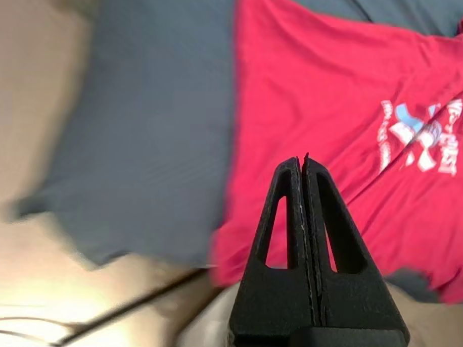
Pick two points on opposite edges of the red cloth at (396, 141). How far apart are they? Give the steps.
True size ≈ 36.8 cm
Endpoints: (386, 274), (405, 29)
Apparent size = sqrt((405 - 386)^2 + (274 - 29)^2) = 246 px
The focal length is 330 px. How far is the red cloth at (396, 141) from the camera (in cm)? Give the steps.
Distance = focal length * true size / apparent size = 330 * 36.8 / 246 = 49.4 cm
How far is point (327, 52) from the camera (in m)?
0.44
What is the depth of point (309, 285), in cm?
8.1
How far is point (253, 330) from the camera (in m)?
0.07
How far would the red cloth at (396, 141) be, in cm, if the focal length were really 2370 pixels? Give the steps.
Distance = focal length * true size / apparent size = 2370 * 36.8 / 246 = 354.5 cm
